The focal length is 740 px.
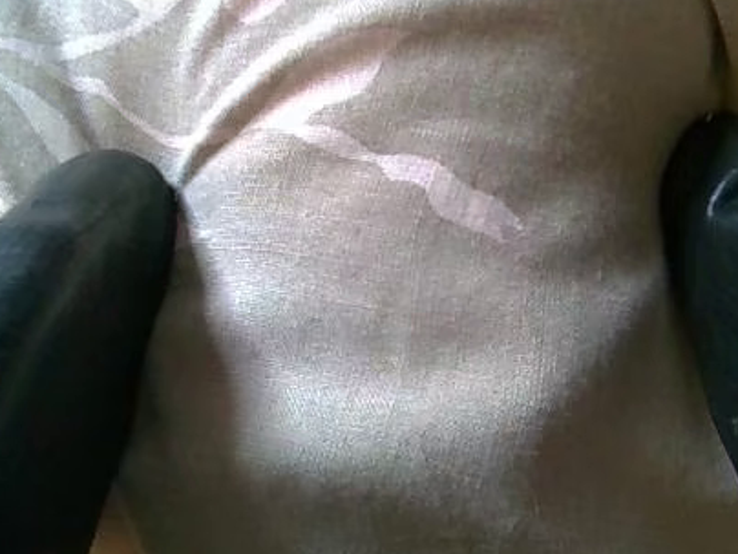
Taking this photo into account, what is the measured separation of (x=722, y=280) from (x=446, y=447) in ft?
0.112

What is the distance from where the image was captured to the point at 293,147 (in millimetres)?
86

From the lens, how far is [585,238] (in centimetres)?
8.2

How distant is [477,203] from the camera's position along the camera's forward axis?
8.1 cm

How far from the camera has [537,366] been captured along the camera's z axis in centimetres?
7.8

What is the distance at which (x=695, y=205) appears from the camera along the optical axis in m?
0.079

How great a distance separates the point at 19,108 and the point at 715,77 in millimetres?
86

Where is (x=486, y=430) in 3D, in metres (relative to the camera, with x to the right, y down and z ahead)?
(0.012, 0.016, 0.076)

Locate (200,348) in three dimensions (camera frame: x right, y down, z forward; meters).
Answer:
(-0.019, 0.008, 0.084)

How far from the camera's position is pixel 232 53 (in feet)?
0.288

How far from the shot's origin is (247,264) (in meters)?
0.086

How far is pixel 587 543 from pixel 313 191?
0.051 m

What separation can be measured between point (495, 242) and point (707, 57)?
33 millimetres

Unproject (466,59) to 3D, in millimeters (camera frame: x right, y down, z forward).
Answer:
(11, -23, 79)

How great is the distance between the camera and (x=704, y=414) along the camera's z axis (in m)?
0.085

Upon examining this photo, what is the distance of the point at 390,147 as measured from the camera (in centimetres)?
8.2

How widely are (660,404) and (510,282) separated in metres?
0.023
